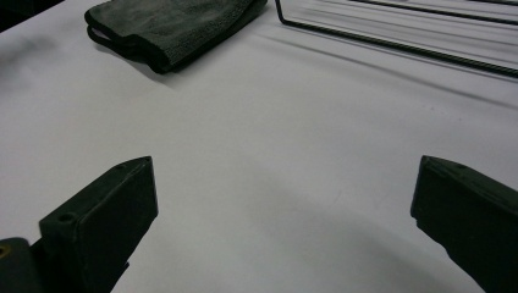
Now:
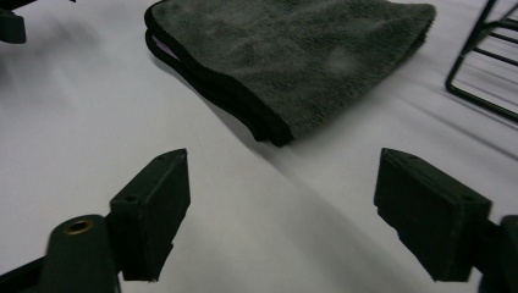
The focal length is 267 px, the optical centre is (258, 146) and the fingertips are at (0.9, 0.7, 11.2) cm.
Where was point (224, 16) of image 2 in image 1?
[141, 7]
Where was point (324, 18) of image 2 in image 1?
out of view
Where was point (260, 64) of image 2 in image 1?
[156, 26]
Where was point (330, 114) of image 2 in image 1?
[193, 42]
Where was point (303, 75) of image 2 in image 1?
[180, 25]
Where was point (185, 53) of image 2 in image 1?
[112, 32]
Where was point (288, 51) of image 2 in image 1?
[177, 17]
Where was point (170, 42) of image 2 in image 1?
[103, 28]
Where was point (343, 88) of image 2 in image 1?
[203, 27]
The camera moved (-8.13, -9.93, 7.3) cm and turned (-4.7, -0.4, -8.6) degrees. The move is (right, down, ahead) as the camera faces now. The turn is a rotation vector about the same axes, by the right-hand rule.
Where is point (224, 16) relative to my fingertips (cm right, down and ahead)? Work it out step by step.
Same point in image 1: (141, 7)
Lens distortion: small
With the camera's turn undone = (141, 7) rotated by (4.7, 0.4, 8.6) degrees = (162, -39)
Parallax in x = 162 - 224 = -62 px
Pixels from centre = 162 - 258 = -96 px
Depth = (focal length * move right - pixels from centre * move ahead) / parallax = (267 * (-8.13) - (-96) * 7.3) / (-62) = (-2170.71 - (-700.8)) / (-62) = -1469.91 / (-62) = 23.7 cm
Right of the camera = (x - centre x) * depth / focal length = (224 - 258) * 23.7 / 267 = -3.0 cm
Down from the camera = (y - centre y) * depth / focal length = (16 - 146) * 23.7 / 267 = -11.5 cm
From the fingertips = (right, down, depth) - fingertips = (-3.0, -11.5, 23.7) - (0.9, 0.7, 11.2) = (-3.9, -12.2, 12.5) cm
Between the fingers? no
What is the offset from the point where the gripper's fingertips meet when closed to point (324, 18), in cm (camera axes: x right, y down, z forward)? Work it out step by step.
Same point in image 1: out of view, so can't triangulate
Depth by eye ≈ 20.0 cm
Right of the camera = (x - centre x) * depth / focal length = (324 - 258) * 20.0 / 267 = 4.9 cm
Down from the camera = (y - centre y) * depth / focal length = (18 - 146) * 20.0 / 267 = -9.6 cm
From the fingertips = (right, down, depth) - fingertips = (4.9, -9.6, 20.0) - (0.9, 0.7, 11.2) = (4.0, -10.3, 8.8) cm
Between the fingers? no
